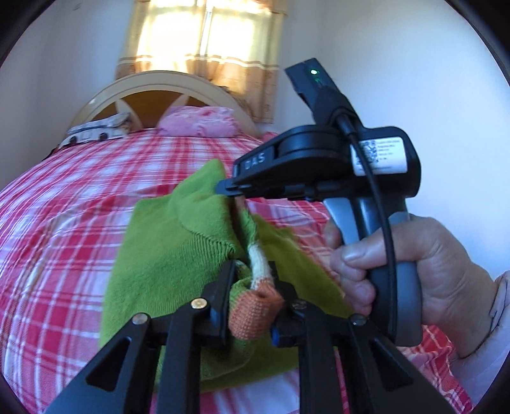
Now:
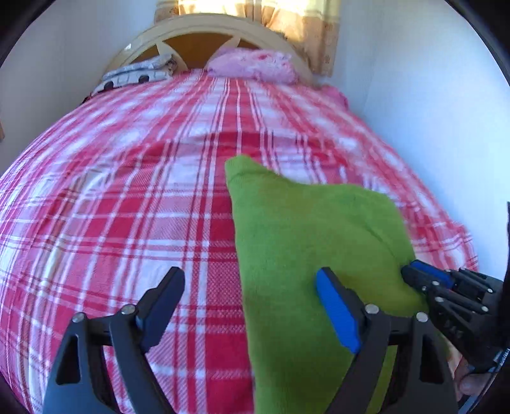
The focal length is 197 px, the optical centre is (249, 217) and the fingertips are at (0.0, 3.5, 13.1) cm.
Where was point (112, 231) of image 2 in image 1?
[78, 256]
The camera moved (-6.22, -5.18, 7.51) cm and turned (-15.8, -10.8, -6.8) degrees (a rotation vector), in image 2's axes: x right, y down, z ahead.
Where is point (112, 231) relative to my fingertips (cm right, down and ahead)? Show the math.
In image 1: (78, 256)
Lens distortion: too large to triangulate
Depth by eye: about 18.6 cm
Right of the camera: about -15.8 cm
Down from the camera: about 1.6 cm
From the fingertips = (right, down, depth) - fingertips = (-15.8, 1.6, 18.6) - (0.0, 3.5, 13.1) = (-15.8, -1.9, 5.5) cm
Is that point where the fingertips would close? no
